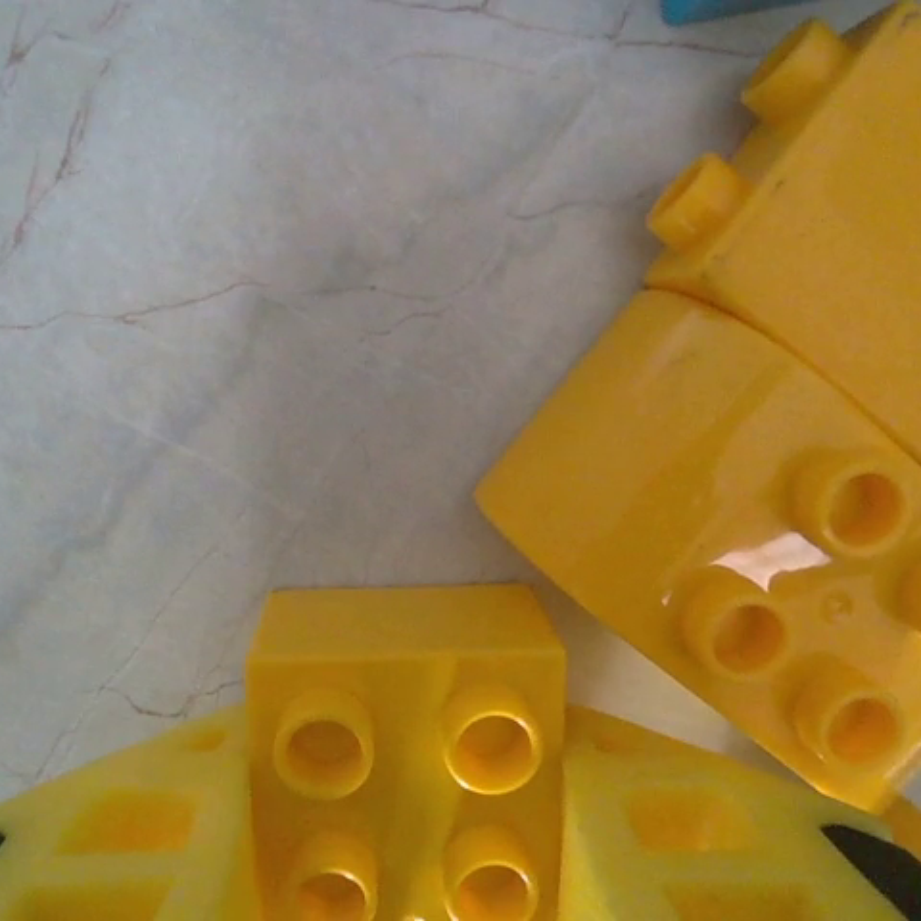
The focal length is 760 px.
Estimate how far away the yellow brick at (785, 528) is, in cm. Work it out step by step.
Actual size: about 3.1 cm
Edge pixels: (669, 671), (872, 424)
Apparent size = sqrt((872 - 669)^2 + (671 - 424)^2) = 320 px
Depth = focal length * actual size / apparent size = 760 * 3.1 / 320 = 7.4 cm
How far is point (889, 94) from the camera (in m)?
0.070
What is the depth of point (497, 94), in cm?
8.2
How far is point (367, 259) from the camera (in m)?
0.085
